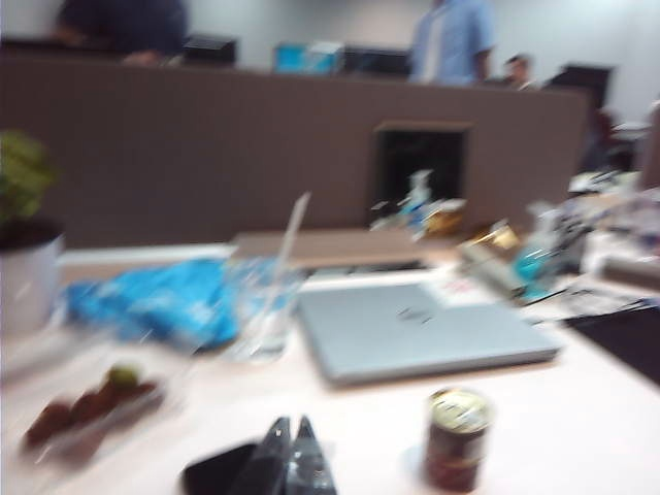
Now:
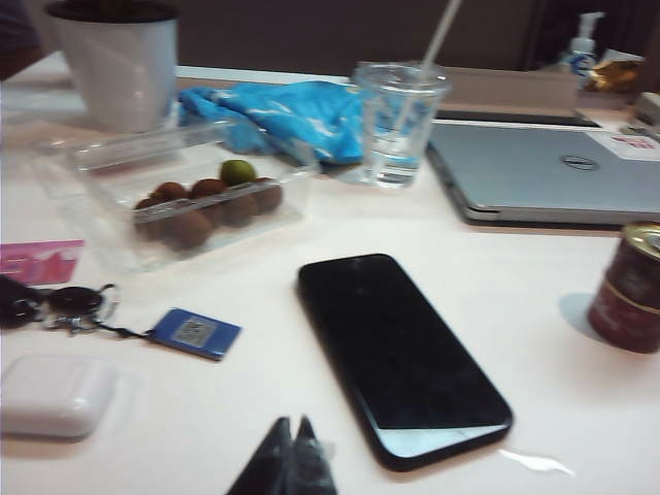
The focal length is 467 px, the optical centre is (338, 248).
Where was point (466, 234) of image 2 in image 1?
[328, 400]
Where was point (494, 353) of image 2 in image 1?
out of view
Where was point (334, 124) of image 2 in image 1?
[210, 306]
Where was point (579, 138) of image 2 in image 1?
[413, 291]
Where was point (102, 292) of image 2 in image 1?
out of view
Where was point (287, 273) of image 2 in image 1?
[173, 471]
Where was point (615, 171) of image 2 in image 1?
[440, 320]
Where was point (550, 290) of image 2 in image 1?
[392, 445]
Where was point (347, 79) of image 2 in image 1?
[225, 248]
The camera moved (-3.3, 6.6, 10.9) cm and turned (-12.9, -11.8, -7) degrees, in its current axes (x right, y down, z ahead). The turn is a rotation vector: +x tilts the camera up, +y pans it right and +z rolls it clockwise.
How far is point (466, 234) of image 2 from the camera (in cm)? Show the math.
Same point in image 1: (328, 400)
Lens distortion: small
With the camera's turn undone = (328, 400) rotated by (12.9, 11.8, 7) degrees = (412, 295)
Disparity in y = 295 - 234 = 61 px
Pixels from centre = 295 - 248 = 47 px
Depth = (focal length * move down - pixels from centre * move ahead) / disparity = (467 * 6.6 - 47 * 10.9) / 61 = (3082.2 - 512.3) / 61 = 2569.9 / 61 = 42.1 cm
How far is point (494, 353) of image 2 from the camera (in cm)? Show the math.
Same point in image 1: out of view, so can't triangulate
Estimated depth ~ 30.4 cm
